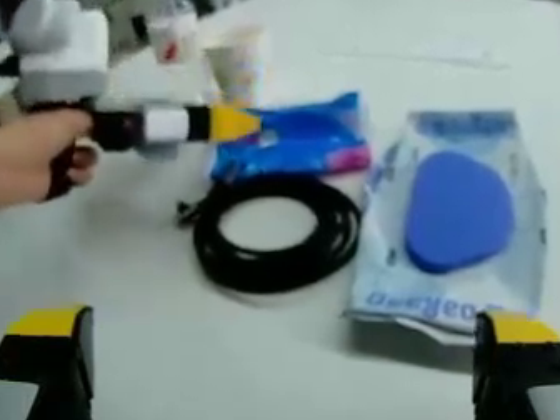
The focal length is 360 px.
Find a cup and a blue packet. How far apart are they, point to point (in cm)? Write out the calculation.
Cup: at (235, 65), depth ≈ 36.1 cm
Blue packet: at (294, 137), depth ≈ 30.3 cm
Difference in the image plane ≈ 9.8 cm
Depth difference = 36.1 - 30.3 = 5.8 cm
Total distance = √(difference in the image plane² + depth difference²) = √(9.8² + 5.8²) = 11.4 cm
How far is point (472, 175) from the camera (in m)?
0.228
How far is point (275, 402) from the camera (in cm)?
14.3
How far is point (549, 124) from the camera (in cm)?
27.6
